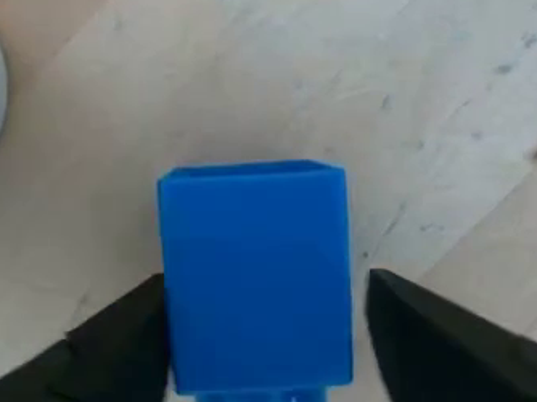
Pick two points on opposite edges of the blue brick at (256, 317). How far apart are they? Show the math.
True size ≈ 3.0 cm
Edges: (170, 322), (353, 313)
Size in pixels = √((353 - 170)² + (322 - 313)²) = 183 px
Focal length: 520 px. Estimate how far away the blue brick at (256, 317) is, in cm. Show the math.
Distance = focal length × true size / size in pixels = 520 × 3.0 / 183 = 8.5 cm
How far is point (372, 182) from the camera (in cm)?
11.4
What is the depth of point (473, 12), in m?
0.11
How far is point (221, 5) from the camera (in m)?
0.11
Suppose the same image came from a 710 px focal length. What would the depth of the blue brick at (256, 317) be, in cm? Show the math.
Distance = focal length × true size / size in pixels = 710 × 3.0 / 183 = 11.6 cm
